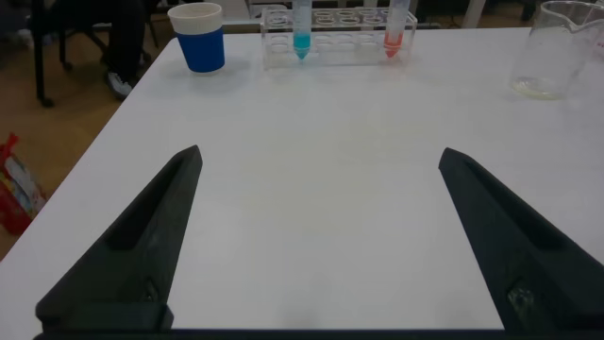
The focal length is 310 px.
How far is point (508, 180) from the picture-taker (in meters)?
0.31

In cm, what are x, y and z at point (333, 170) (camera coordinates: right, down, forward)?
(3.8, 0.1, 32.3)

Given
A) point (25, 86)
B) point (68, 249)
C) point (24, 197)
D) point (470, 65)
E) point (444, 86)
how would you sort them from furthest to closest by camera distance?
point (25, 86) > point (24, 197) > point (470, 65) > point (444, 86) > point (68, 249)

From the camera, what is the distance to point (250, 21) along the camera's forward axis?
1975 mm

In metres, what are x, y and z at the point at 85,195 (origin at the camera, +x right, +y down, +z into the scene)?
(-0.211, 0.027, 0.302)

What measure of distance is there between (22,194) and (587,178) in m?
1.46

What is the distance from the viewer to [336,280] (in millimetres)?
236

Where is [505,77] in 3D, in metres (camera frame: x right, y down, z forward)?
(0.325, -0.143, 0.472)

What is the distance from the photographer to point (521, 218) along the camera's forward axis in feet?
0.29

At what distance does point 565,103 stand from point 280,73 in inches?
16.07

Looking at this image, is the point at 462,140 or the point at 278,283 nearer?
the point at 278,283

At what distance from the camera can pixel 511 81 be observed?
1.460 feet

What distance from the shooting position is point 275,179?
31.5 cm

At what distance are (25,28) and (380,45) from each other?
10.748 feet

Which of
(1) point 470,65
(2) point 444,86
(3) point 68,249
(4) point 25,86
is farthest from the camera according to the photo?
(4) point 25,86

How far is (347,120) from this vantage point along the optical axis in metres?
0.39

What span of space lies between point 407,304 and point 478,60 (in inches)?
18.44

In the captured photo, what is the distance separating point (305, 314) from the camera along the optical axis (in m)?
0.22

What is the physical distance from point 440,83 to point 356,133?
0.625 feet

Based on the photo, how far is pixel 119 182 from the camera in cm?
31.4

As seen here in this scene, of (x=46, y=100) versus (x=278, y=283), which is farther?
(x=46, y=100)

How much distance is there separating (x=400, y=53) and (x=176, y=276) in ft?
1.63

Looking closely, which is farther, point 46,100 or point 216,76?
point 46,100
